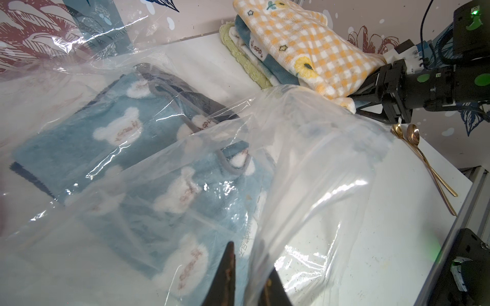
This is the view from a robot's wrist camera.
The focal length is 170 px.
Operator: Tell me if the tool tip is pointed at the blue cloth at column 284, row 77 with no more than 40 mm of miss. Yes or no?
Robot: No
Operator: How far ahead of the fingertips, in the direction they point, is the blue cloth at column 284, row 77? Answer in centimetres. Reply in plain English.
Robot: The axial distance from the jaws to the blue cloth at column 284, row 77 is 32.0 cm.
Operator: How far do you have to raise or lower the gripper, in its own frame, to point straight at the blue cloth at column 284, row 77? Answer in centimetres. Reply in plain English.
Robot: The up/down move of the end effector in its own frame that lines it up with the blue cloth at column 284, row 77 is 5.3 cm up.
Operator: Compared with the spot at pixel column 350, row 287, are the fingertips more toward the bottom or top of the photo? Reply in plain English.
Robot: The fingertips are nearer the top of the photo than the spot at pixel column 350, row 287.
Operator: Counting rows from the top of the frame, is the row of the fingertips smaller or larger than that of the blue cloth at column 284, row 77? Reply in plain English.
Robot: The row number is larger for the fingertips.
